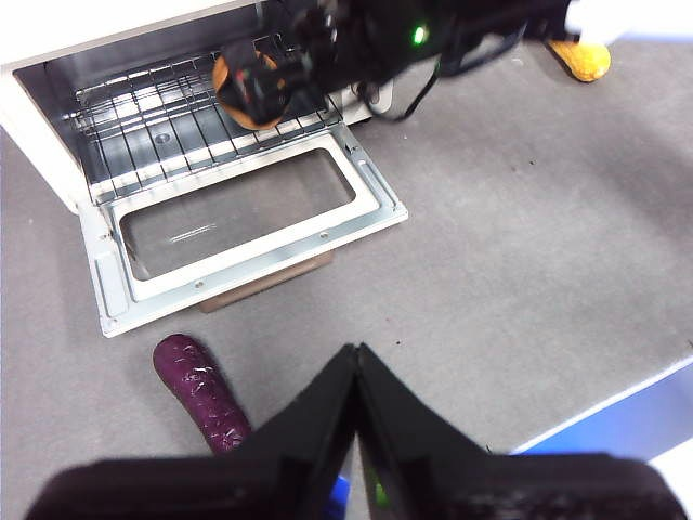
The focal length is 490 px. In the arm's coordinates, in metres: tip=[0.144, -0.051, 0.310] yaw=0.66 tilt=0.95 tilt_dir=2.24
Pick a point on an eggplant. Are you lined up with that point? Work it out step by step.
Eggplant: pixel (200, 393)
Going straight down, the gripper lands: below the picture
Error right in the picture ≈ -0.131 m
Error up in the picture ≈ 0.091 m
Picture right, in the arm's axes = (cos(yaw), sin(yaw)) = (cos(0.66), sin(0.66)) = (0.790, 0.613)
Picture up, in the arm's axes = (-sin(yaw), cos(yaw)) = (-0.613, 0.790)
Move = error right × picture right + error up × picture up = -0.131 × (0.790, 0.613) + 0.091 × (-0.613, 0.790) = (-0.159, -0.008) m
Target = tip + move = (0.144, -0.051) + (-0.159, -0.008) = (-0.015, -0.059) m
Length of the move = √((-0.159)² + (-0.008)²) = 0.159 m
Lined up (within 0.02 m)? 0.159 ≥ 0.02, so no
